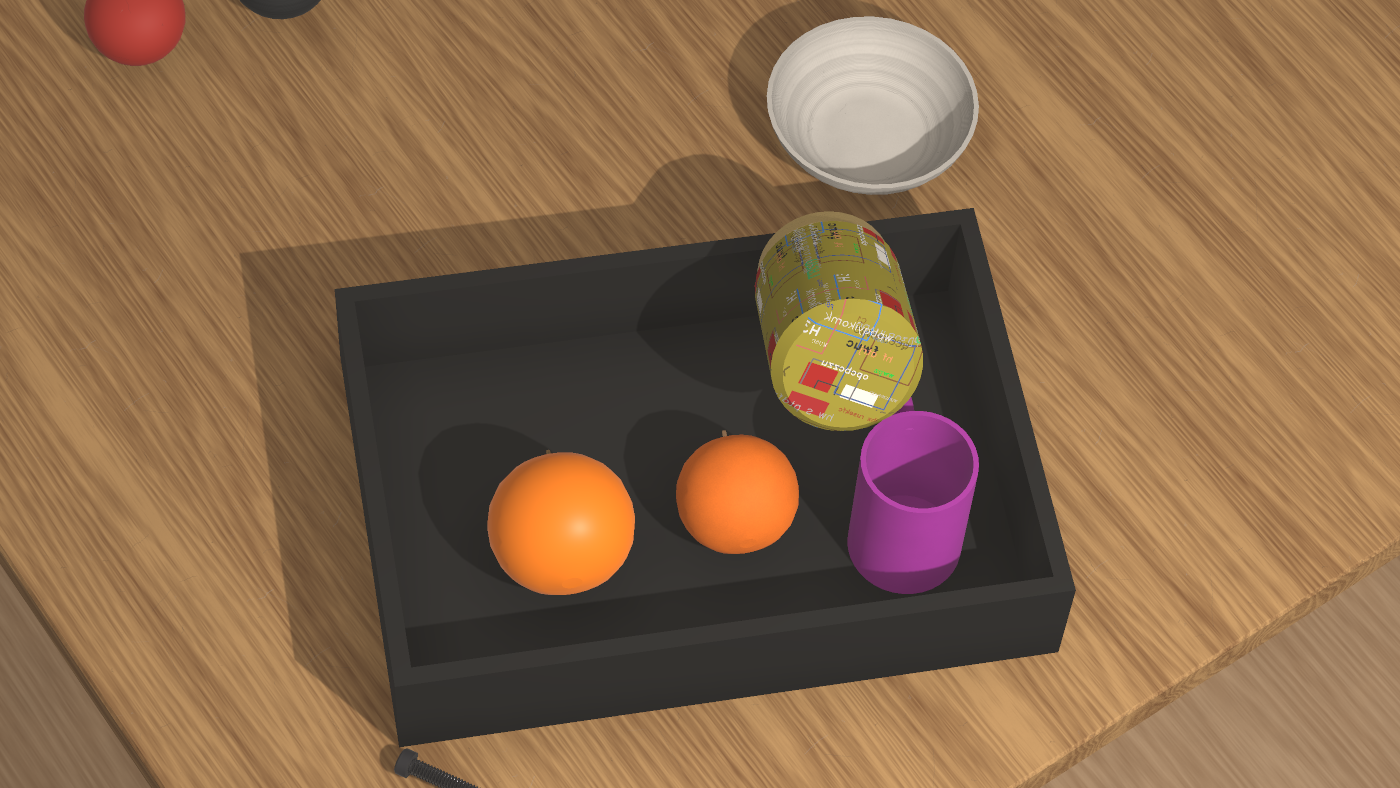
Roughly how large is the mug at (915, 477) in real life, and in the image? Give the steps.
True span: about 11.0 cm
Endpoints: (891, 591), (930, 412)
Span in pixels = sqrt((930 - 891)^2 + (591 - 412)^2) = 183 px
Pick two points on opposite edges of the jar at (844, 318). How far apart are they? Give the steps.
True span: about 8.3 cm
Endpoints: (763, 337), (909, 304)
Span in pixels = sqrt((909 - 763)^2 + (337 - 304)^2) = 150 px
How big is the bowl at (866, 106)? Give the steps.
True span: about 13.0 cm
Endpoints: (768, 106), (978, 106)
Span in pixels = 978 - 768 = 210 px
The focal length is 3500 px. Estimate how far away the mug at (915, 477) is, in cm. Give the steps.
Depth = focal length * true span / span in pixels = 3500 * 11.0 / 183 = 210.4 cm
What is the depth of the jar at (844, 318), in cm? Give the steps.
Depth = focal length * true span / span in pixels = 3500 * 8.3 / 150 = 193.7 cm
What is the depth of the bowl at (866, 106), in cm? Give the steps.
Depth = focal length * true span / span in pixels = 3500 * 13.0 / 210 = 216.7 cm
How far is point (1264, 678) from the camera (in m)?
2.734
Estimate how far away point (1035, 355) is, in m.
2.112
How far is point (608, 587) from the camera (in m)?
2.013
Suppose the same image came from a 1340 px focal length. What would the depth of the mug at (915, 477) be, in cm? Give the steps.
Depth = focal length * true span / span in pixels = 1340 * 11.0 / 183 = 80.5 cm
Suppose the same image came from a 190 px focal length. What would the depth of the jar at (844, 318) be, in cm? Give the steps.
Depth = focal length * true span / span in pixels = 190 * 8.3 / 150 = 10.5 cm
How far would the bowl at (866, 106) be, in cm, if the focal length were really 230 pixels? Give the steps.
Depth = focal length * true span / span in pixels = 230 * 13.0 / 210 = 14.2 cm
